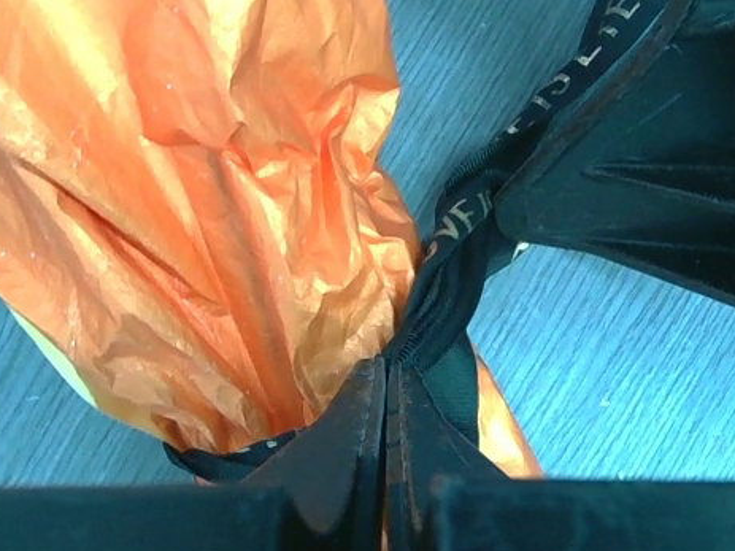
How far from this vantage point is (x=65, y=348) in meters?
0.156

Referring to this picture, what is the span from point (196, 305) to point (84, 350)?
0.091ft

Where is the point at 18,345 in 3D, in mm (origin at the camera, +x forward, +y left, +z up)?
(188, 94, -19)

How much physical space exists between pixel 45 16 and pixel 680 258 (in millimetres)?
138

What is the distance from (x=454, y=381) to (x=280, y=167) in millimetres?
66

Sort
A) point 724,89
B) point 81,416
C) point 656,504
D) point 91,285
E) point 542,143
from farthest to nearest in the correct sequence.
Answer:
1. point 81,416
2. point 542,143
3. point 91,285
4. point 724,89
5. point 656,504

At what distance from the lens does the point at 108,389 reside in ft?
0.524

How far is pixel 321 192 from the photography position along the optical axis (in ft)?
0.494

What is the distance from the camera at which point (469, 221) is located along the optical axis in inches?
6.87

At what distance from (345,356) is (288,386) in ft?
0.047

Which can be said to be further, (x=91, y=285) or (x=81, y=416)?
(x=81, y=416)

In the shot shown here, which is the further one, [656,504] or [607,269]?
[607,269]

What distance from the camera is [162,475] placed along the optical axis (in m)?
0.192

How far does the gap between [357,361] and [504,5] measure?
115 millimetres

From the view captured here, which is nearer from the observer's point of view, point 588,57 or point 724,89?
point 724,89

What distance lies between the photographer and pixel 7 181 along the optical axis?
14.6cm

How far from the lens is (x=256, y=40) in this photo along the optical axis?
5.21 inches

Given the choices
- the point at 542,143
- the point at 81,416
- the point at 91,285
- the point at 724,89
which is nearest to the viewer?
the point at 724,89

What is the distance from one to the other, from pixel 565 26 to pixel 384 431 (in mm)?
148

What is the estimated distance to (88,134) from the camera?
0.133 m

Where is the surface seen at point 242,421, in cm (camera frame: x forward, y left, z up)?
(15.7, 2.8, -3.3)

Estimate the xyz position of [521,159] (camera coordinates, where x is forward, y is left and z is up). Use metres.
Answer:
(0.188, -0.042, 0.032)

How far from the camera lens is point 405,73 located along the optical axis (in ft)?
0.644
